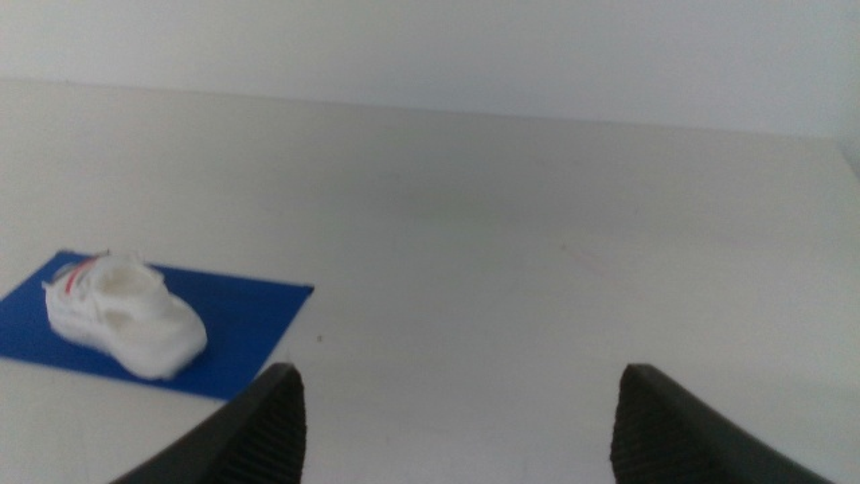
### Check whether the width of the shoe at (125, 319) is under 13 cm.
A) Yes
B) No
A

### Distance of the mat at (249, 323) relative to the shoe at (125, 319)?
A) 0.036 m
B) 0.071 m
B

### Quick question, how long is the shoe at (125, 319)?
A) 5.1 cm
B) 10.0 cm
B

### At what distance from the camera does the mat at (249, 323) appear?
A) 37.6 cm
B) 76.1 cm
A

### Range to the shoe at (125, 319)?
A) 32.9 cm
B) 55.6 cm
A

